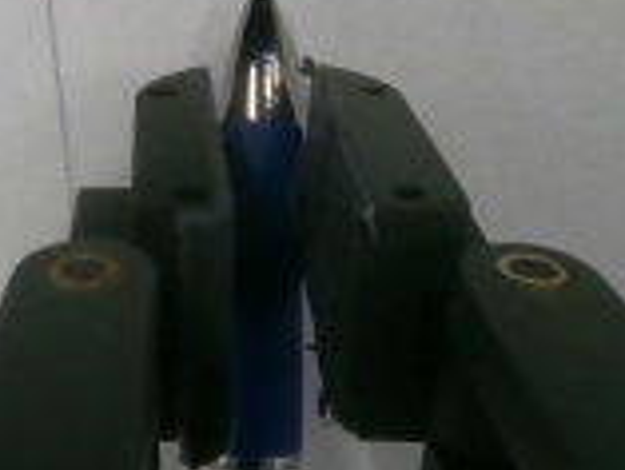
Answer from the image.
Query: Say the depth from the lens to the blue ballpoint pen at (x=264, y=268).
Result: approx. 99mm
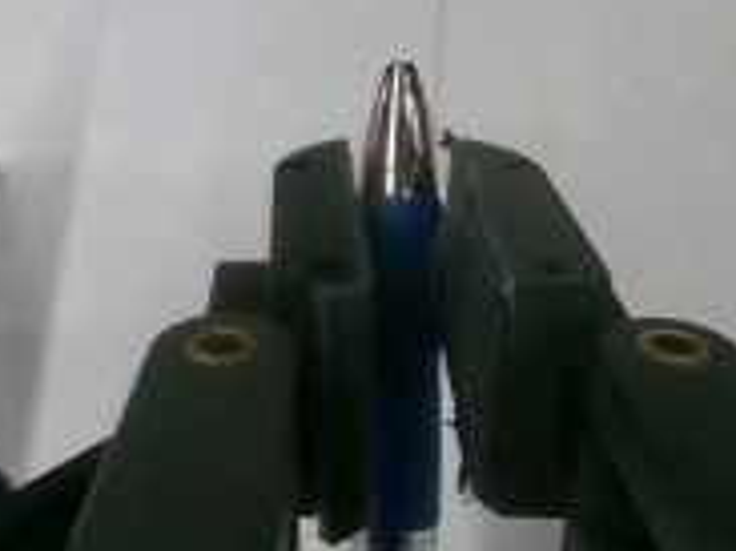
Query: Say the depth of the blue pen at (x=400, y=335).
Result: approx. 101mm
